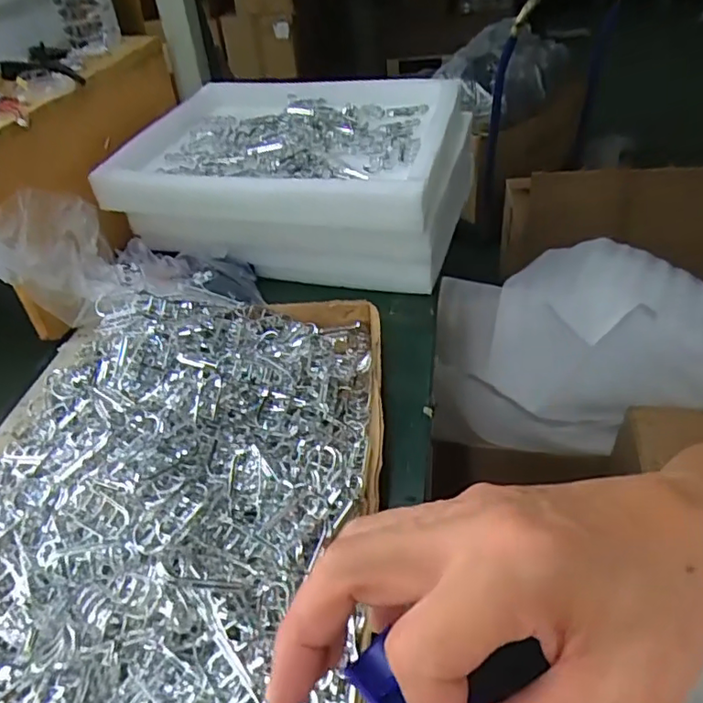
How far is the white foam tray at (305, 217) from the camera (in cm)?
70.2
